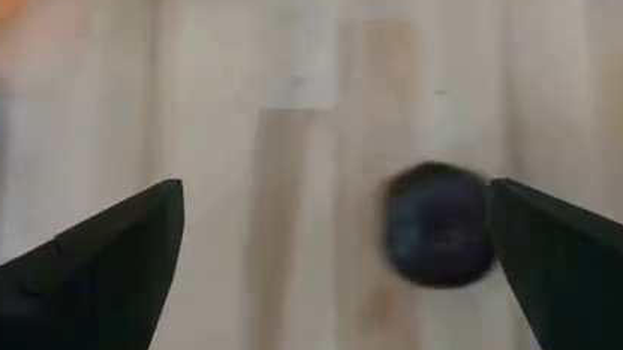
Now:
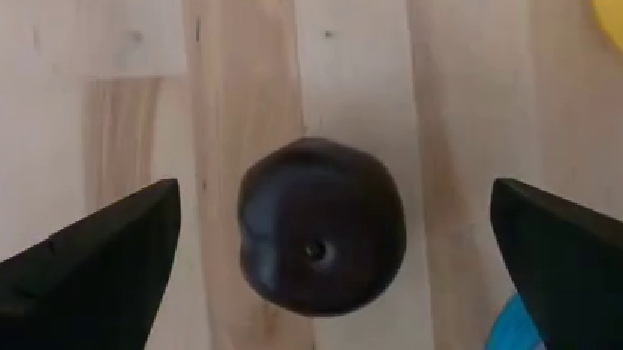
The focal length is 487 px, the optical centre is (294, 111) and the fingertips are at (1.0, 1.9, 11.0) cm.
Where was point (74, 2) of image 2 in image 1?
[257, 51]
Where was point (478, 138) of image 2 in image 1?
[552, 179]
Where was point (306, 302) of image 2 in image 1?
[433, 273]
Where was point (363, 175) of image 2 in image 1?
[474, 188]
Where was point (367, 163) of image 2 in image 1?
[475, 182]
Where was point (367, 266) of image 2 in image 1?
[473, 256]
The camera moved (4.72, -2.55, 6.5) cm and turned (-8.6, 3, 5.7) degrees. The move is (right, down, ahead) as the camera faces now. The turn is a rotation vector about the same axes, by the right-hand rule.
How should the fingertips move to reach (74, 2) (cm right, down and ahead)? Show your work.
Match in image 1: (257, 51)
Lens distortion: small
Without the rotation = (257, 51) rotated by (8.6, -3, -5.7) degrees = (220, -20)
Shift in x = 220 - 74 = 146 px
Pixels from centre = 220 - 294 = -74 px
Depth = (focal length * move right - pixels from centre * move ahead) / shift = (487 * 4.72 - (-74) * 6.5) / 146 = (2298.64 - (-481)) / 146 = 2779.64 / 146 = 19.0 cm
Right of the camera = (x - centre x) * depth / focal length = (74 - 294) * 19.0 / 487 = -8.6 cm
Down from the camera = (y - centre y) * depth / focal length = (2 - 111) * 19.0 / 487 = -4.3 cm
From the fingertips = (right, down, depth) - fingertips = (-8.6, -4.3, 19.0) - (1.0, 1.9, 11.0) = (-9.6, -6.2, 8.0) cm
Between the fingers? no
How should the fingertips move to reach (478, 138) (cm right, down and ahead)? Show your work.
Match in image 1: (552, 179)
Lens distortion: small
Without the rotation = (552, 179) rotated by (8.6, -3, -5.7) degrees = (521, 81)
Shift in y = 81 - 138 = -57 px
Pixels from centre = 81 - 111 = -30 px
Depth = (focal length * move down - pixels from centre * move ahead) / shift = (487 * (-2.55) - (-30) * 6.5) / (-57) = (-1241.85 - (-195)) / (-57) = -1046.85 / (-57) = 18.4 cm
Right of the camera = (x - centre x) * depth / focal length = (478 - 294) * 18.4 / 487 = 7.0 cm
Down from the camera = (y - centre y) * depth / focal length = (138 - 111) * 18.4 / 487 = 1.0 cm
From the fingertips = (right, down, depth) - fingertips = (7.0, 1.0, 18.4) - (1.0, 1.9, 11.0) = (6.0, -0.9, 7.4) cm
Between the fingers? no
